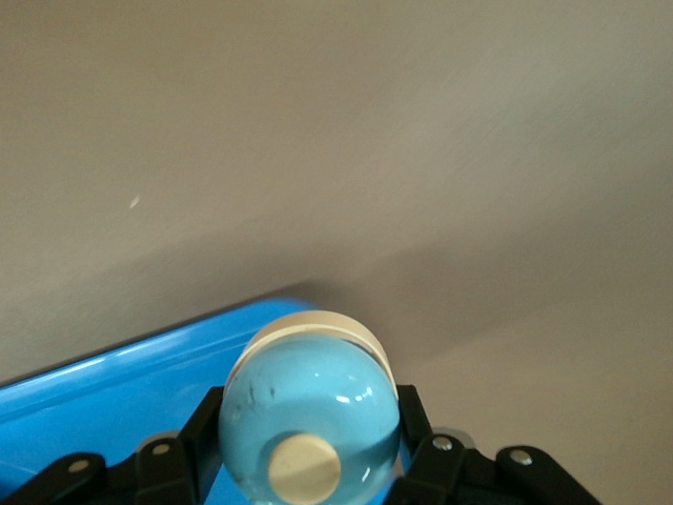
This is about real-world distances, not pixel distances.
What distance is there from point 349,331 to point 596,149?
202mm

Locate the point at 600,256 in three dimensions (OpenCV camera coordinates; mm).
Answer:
(159, 1, 245)

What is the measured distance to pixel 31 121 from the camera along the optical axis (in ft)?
0.763

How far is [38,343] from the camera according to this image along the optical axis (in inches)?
9.60

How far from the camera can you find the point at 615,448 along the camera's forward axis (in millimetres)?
258

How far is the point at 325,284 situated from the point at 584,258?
6.21 inches

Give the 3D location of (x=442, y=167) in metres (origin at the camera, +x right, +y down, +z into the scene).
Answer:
(0.061, -0.051, 0.239)

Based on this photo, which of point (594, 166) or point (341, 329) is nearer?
point (341, 329)

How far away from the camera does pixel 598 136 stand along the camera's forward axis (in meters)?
0.238

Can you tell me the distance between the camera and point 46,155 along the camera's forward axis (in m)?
0.234

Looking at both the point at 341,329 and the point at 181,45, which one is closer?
the point at 341,329

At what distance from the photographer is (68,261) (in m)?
0.240

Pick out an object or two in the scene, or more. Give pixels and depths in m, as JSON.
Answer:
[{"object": "blue bell", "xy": [311, 411], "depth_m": 0.112}]

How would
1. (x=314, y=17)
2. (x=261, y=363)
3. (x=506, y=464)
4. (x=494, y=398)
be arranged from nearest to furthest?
(x=506, y=464) < (x=261, y=363) < (x=314, y=17) < (x=494, y=398)

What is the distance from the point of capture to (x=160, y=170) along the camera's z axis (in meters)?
0.236

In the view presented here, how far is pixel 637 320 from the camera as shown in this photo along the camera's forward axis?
25.0cm

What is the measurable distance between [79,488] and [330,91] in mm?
211

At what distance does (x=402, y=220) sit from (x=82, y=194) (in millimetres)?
188
